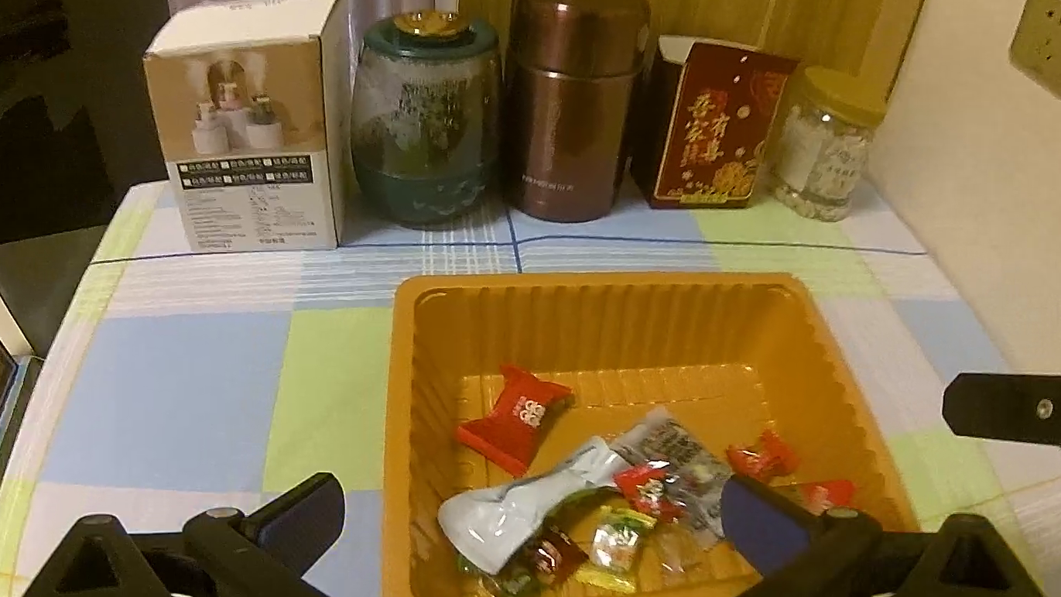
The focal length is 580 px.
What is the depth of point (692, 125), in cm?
45.7
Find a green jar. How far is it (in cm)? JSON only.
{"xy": [425, 120], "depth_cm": 39.5}
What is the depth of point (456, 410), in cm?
36.0
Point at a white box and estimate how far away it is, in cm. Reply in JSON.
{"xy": [254, 127], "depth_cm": 35.3}
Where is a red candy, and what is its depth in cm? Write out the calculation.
Pixel: (518, 417)
Edge pixels: (486, 459), (535, 376)
Size in pixels = √((535 - 486)² + (459 - 376)²) = 96 px
Real size ≈ 5.8 cm
Depth = focal length · real size / size in pixels = 580 · 5.8 / 96 = 35.0 cm
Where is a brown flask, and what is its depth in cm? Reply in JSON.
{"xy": [571, 95], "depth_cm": 41.6}
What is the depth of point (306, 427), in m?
0.336
